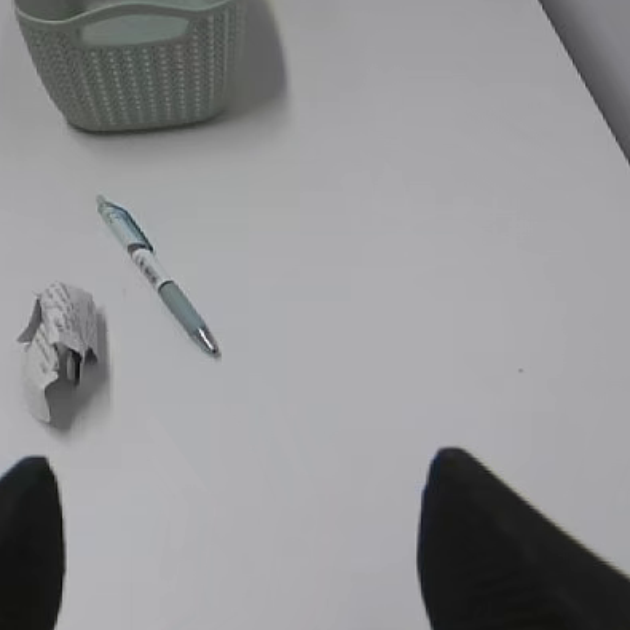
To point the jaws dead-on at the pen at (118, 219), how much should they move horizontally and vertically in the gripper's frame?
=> left by 2.8 in, down by 2.1 in
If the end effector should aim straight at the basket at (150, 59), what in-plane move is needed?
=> left by 2.0 in, up by 1.4 in
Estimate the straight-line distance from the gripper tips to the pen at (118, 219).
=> 15.1 in
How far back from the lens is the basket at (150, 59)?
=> 19.2 in
